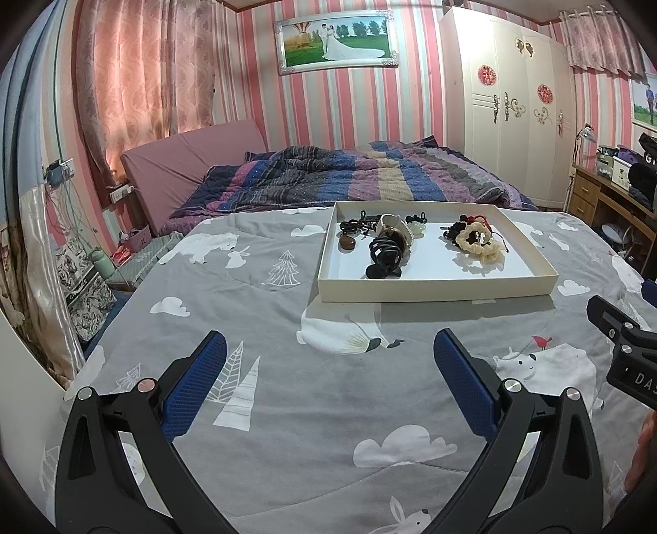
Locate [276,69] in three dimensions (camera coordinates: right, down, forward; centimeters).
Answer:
(-59.9, -222.8, 227.5)

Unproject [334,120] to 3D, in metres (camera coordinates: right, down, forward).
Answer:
(0.070, -1.617, 2.594)

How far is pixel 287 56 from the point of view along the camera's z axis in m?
2.167

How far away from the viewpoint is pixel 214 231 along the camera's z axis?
1.624 ft

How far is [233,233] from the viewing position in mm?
476

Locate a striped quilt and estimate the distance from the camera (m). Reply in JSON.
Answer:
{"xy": [349, 177], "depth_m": 1.487}

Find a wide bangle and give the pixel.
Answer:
(394, 228)

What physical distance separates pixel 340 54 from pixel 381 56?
448mm

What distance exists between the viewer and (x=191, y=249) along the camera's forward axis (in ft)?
1.425

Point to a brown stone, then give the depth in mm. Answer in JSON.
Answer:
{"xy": [347, 242], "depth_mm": 386}

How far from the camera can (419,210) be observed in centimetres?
45.0

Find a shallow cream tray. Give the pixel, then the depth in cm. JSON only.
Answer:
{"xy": [435, 290], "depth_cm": 26.6}

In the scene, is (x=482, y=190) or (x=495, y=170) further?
(x=495, y=170)

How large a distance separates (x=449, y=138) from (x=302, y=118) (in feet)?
5.586

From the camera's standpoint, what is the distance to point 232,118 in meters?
2.287

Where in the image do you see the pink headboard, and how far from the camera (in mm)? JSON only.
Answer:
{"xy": [193, 160], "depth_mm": 1602}

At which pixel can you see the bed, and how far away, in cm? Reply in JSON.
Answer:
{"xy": [274, 369], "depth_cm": 22.2}

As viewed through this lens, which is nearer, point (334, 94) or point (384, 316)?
point (384, 316)

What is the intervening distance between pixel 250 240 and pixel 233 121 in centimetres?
255.5

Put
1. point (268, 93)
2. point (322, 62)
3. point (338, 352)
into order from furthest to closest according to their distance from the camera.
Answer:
point (268, 93)
point (322, 62)
point (338, 352)

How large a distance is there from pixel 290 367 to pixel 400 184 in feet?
4.147

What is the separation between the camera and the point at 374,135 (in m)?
2.637

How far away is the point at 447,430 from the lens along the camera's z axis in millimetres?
154
